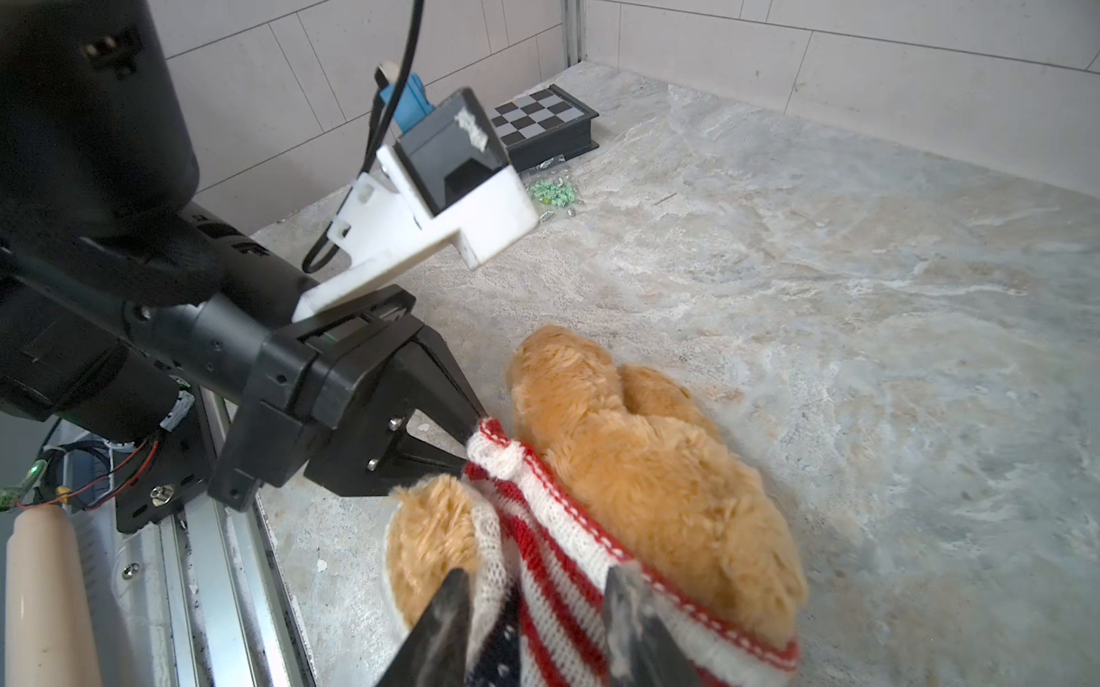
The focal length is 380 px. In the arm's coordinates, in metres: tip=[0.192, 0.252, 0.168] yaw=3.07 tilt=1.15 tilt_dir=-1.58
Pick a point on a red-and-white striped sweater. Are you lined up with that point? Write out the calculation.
Red-and-white striped sweater: pixel (553, 553)
Spot straight below the gripper: (567, 654)
Offset right in the image ≈ 0.005 m (as if seen from straight overhead; perspective puts the point's pixel left of the landing spot)
Offset up in the image ≈ 0.016 m
Image right, in the arm's axes = (cos(yaw), sin(yaw)) = (cos(3.07), sin(3.07)) = (-0.997, 0.072)
Image up, in the arm's axes = (-sin(yaw), cos(yaw)) = (-0.072, -0.997)
Move = offset right × image right + offset up × image up = 0.005 × (-0.997, 0.072) + 0.016 × (-0.072, -0.997) = (-0.006, -0.016) m
Goal = tip + move = (0.192, 0.252) + (-0.006, -0.016) = (0.186, 0.236) m
Length of the move = √((-0.006)² + (-0.016)²) = 0.017 m
Lined up (within 0.02 m)? 0.017 < 0.02, so yes
